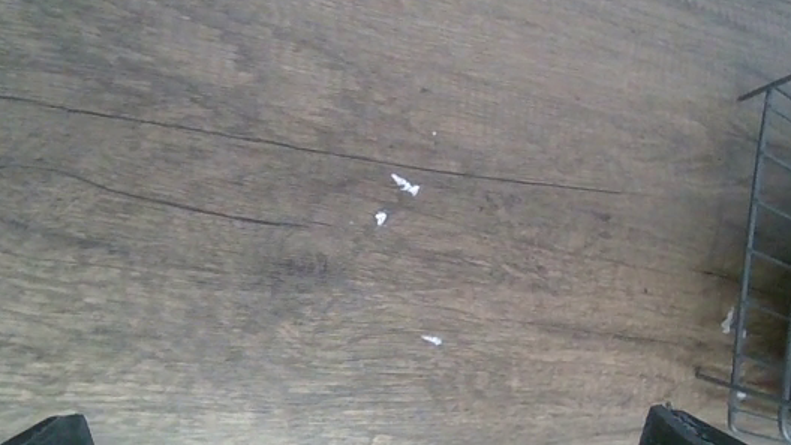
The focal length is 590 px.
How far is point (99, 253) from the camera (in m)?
0.210
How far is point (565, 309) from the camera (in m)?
0.299
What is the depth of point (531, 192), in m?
0.294
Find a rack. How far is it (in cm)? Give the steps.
Position in the image: (773, 327)
Endpoints: (766, 84), (766, 438)
Span in the image = 438 - 84 = 354 px
Actual span ≈ 21.9 cm
Depth = focal length × actual span / span in the image = 590 × 21.9 / 354 = 36.5 cm
